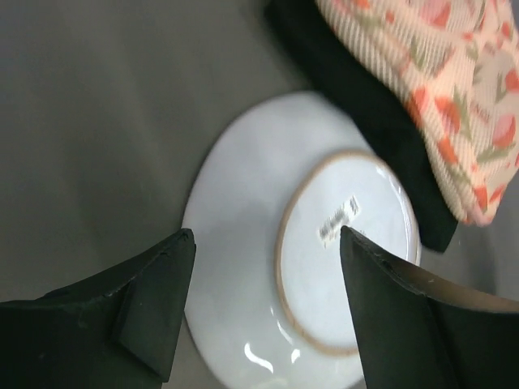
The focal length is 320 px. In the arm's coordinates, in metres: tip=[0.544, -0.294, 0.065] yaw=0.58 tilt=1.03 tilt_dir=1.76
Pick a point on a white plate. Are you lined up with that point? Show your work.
White plate: at (235, 267)
Where the gripper would land if it went straight down: (231, 231)
Error right in the image ≈ 0.003 m
Error up in the image ≈ -0.021 m
Image right, in the arm's axes = (cos(yaw), sin(yaw)) = (cos(0.58), sin(0.58)) = (0.836, 0.548)
Image up, in the arm's axes = (-sin(yaw), cos(yaw)) = (-0.548, 0.836)
Move = error right · image right + error up · image up = 0.003 · (0.836, 0.548) + (-0.021) · (-0.548, 0.836) = (0.014, -0.016) m
Goal = tip + move = (0.544, -0.294) + (0.014, -0.016) = (0.558, -0.310) m
Distance to move = √(0.014² + (-0.016)²) = 0.021 m
Lined up (within 0.02 m)? 0.021 ≥ 0.02, so no
